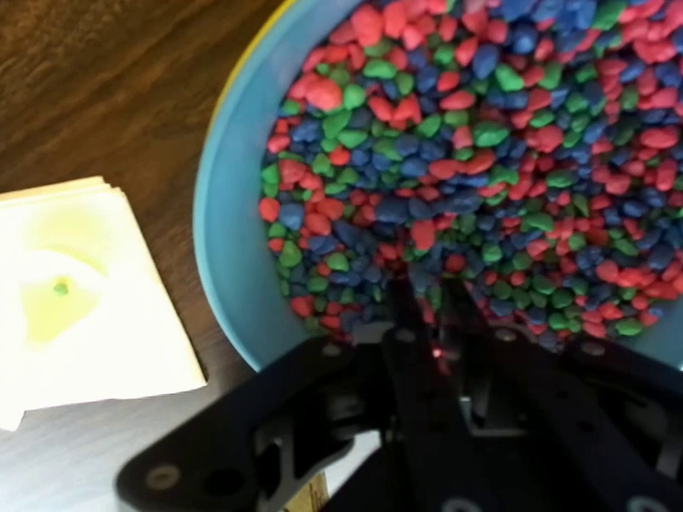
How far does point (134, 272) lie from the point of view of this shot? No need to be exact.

23 cm

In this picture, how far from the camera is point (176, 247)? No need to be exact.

23 cm

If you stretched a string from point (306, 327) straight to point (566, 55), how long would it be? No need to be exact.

12 cm

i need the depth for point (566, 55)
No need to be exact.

15 cm

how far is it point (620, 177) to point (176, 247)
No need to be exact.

17 cm

